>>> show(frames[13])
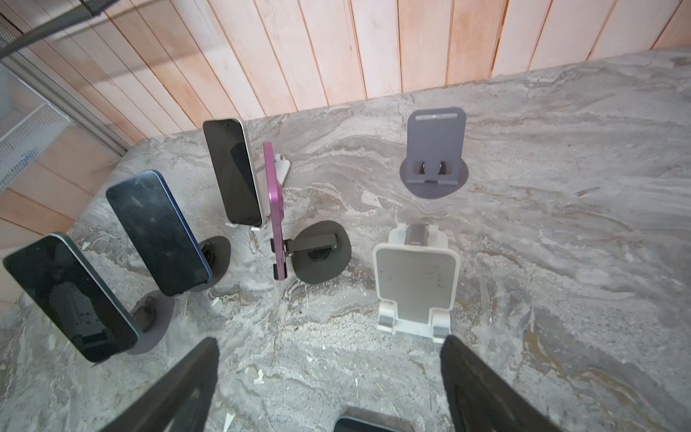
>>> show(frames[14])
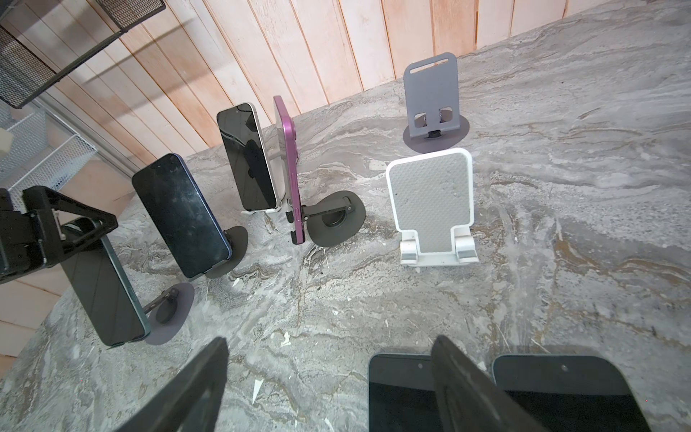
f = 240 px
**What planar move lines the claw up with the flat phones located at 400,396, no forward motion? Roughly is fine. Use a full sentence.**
To line the gripper up with the flat phones located at 400,396, it should move 6 cm to the right and 12 cm down.

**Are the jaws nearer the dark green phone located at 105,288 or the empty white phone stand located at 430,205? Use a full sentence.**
In the comparison of the dark green phone located at 105,288 and the empty white phone stand located at 430,205, the gripper's nearest is the empty white phone stand.

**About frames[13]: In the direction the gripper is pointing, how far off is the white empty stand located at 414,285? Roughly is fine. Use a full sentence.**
The forward offset of the white empty stand located at 414,285 from the gripper's fingertips along the tool axis is 10 cm.

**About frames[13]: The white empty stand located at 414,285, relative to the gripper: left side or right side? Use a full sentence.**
The white empty stand located at 414,285 is positioned to the gripper's right.

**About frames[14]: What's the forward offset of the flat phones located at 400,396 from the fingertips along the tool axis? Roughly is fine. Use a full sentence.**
For the fingertips to be even with the flat phones located at 400,396, the arm must advance 4 cm.

